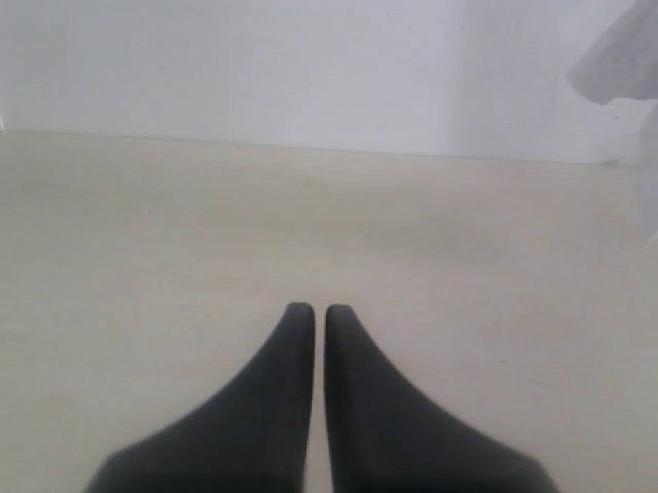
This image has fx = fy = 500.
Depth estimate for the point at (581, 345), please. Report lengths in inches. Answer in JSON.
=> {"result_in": 15.6}
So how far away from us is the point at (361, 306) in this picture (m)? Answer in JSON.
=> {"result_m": 0.421}
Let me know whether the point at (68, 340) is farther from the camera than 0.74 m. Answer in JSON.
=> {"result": false}
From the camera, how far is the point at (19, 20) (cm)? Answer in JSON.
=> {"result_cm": 60.3}
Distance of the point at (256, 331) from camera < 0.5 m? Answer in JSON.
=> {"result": true}
